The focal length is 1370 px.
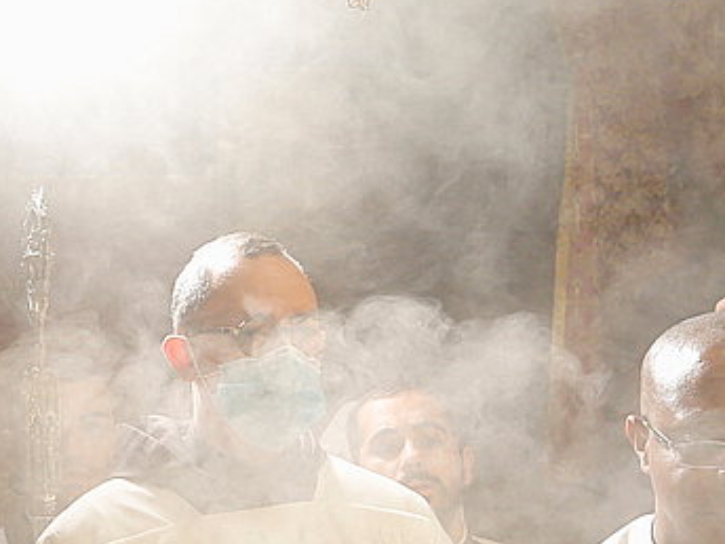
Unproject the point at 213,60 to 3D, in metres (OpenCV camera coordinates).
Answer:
(-0.68, -0.94, 6.31)

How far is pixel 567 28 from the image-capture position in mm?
6501

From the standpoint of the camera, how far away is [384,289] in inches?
256

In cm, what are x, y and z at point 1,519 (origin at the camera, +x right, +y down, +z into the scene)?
(-155, 107, 581)

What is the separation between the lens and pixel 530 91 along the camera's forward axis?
257 inches

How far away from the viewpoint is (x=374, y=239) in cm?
647

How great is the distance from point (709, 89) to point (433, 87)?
3.66ft

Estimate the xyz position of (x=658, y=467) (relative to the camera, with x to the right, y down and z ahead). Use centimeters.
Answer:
(67, 47, 352)

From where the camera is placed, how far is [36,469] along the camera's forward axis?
4.90 meters

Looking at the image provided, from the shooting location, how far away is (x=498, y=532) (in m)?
6.39

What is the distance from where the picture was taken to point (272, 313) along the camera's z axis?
410 centimetres

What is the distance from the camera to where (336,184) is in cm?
645

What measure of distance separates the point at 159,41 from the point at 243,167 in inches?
26.6

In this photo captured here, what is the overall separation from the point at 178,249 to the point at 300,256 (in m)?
0.56

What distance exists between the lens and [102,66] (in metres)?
6.18

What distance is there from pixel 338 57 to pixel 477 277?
1157 millimetres

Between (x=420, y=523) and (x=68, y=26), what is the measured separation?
2.95 m
